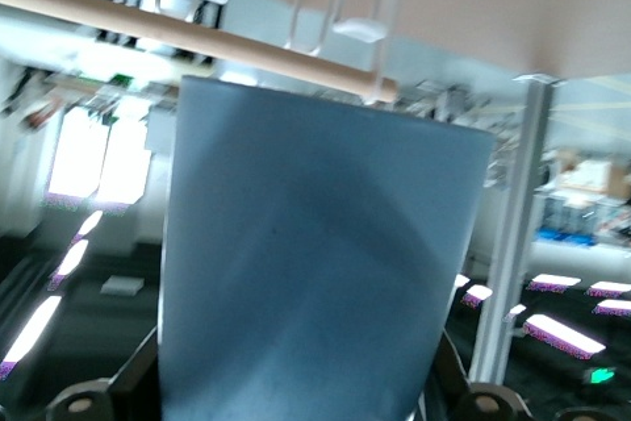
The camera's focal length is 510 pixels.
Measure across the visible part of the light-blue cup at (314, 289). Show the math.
Actual size ≈ 6.2 cm
Edge pixels: (163, 264), (446, 311)
Apparent size = √((446 - 163)² + (311 - 264)²) = 287 px
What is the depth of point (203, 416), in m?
0.112
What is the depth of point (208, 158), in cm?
9.8
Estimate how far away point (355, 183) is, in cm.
9.7
